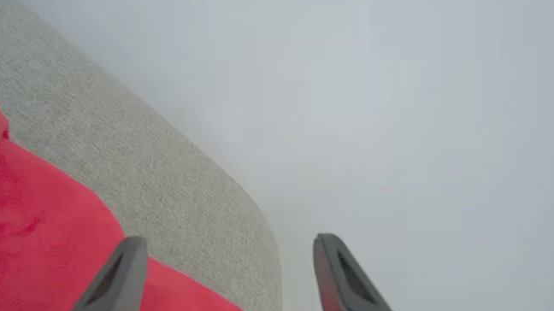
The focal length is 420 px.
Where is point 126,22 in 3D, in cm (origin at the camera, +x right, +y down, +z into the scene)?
(-15.0, -13.1, 43.6)

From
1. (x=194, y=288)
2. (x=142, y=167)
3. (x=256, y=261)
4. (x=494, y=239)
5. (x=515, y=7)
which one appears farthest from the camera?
(x=494, y=239)

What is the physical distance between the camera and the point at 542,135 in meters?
0.492

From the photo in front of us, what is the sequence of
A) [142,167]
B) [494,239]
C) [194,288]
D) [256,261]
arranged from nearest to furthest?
[194,288], [142,167], [256,261], [494,239]

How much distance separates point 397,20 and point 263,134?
0.176m

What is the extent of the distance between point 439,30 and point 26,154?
388 mm

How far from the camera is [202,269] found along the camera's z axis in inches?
9.99

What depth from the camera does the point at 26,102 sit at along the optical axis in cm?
21.8

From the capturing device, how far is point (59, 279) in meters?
0.143

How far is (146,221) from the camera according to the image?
23.8 centimetres

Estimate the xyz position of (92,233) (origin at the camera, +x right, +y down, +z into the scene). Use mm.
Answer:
(-76, 31, 165)

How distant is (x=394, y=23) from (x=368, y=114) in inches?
3.74

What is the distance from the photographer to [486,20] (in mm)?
429

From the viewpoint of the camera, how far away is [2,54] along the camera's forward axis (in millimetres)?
225

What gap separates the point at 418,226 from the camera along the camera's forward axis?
573 millimetres

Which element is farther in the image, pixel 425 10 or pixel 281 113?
pixel 281 113

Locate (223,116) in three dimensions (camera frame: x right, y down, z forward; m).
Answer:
(-0.061, -0.044, 0.490)

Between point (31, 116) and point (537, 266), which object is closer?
point (31, 116)

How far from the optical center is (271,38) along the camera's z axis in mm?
442

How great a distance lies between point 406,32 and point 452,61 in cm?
5.7

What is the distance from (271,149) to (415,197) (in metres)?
0.194

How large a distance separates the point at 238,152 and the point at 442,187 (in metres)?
0.254

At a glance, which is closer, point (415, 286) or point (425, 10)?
point (425, 10)
